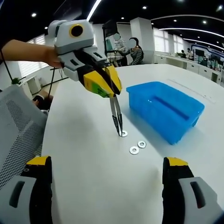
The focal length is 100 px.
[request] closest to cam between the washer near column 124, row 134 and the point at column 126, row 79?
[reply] The washer near column 124, row 134.
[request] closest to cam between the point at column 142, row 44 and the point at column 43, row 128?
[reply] The point at column 43, row 128.
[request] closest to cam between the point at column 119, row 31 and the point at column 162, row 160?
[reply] The point at column 162, row 160.
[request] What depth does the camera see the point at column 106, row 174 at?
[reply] 4.8 in.
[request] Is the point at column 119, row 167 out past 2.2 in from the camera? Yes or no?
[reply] Yes.
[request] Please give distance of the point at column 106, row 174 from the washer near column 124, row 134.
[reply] 3.3 in.
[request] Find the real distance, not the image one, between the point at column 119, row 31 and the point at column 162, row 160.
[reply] 202.4 in.
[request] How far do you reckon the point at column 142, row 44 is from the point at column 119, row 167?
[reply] 176.9 in.
